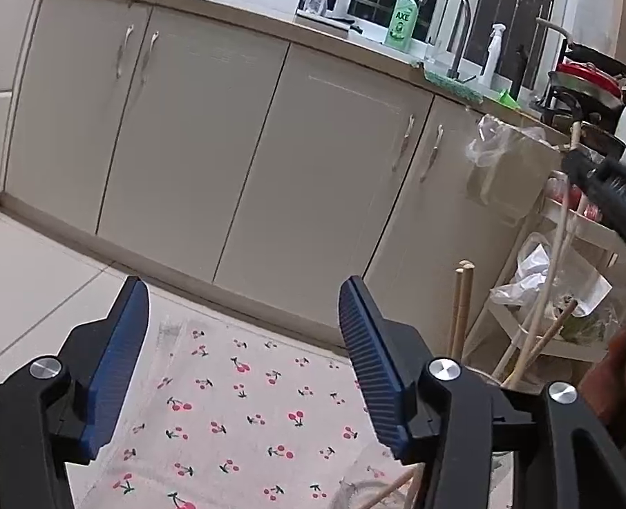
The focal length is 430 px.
depth of the spot at (418,432)
Measure in cm. Leave out the unit. 7.6
If you stretched a string from the spot at (346,15) straight to the spot at (280,227), how long would it be in cm? Leave out the unit. 95.6
I'm trying to tell which is farther from the camera, the spot at (37,352) or the spot at (280,227). spot at (280,227)
From the camera's point of view, which is nearer: the spot at (301,1) or the spot at (209,381)? spot at (209,381)
What is the depth value of the spot at (353,261) in cm? Leave out the unit. 112.9
